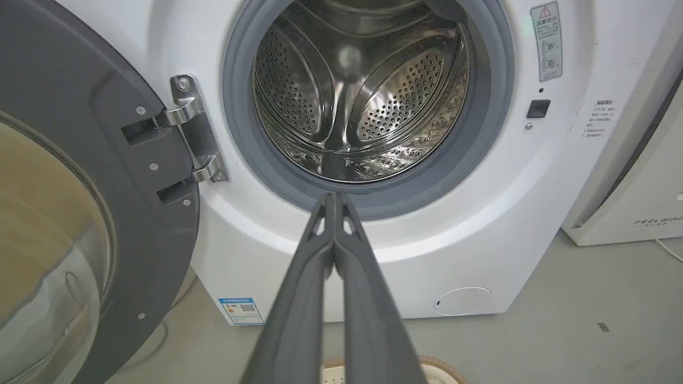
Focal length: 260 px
(1) Do you think the point at (546, 290) or the point at (311, 192) is closer to the camera? Answer in a sentence.
Solution: Comparing the point at (546, 290) with the point at (311, 192), the nearer to the camera is the point at (311, 192).
(2) Checking: how far is the point at (427, 215) from my camera right now? Answer in a sentence.
Solution: From the lens, the point at (427, 215) is about 413 mm away.
(3) From the camera's point of view, which is nearer: the point at (150, 324) or the point at (358, 156)? Answer in a sentence.
Solution: From the camera's viewpoint, the closer of the point at (150, 324) and the point at (358, 156) is the point at (150, 324).
(4) Is it the point at (51, 74) or the point at (421, 228) that's closer to the camera? Answer in a sentence.
Solution: Between the point at (51, 74) and the point at (421, 228), the one more in the foreground is the point at (51, 74).
(5) How far is the point at (546, 290) from the point at (421, 228)? Answer in a sentence.
Solution: A string stretched from the point at (546, 290) to the point at (421, 228) would measure 468 mm.
(6) How far apart are the point at (427, 215) and the point at (51, 74) in real space, point to point? Answer in a sentence.
Solution: The straight-line distance between the point at (427, 215) and the point at (51, 74) is 444 mm.
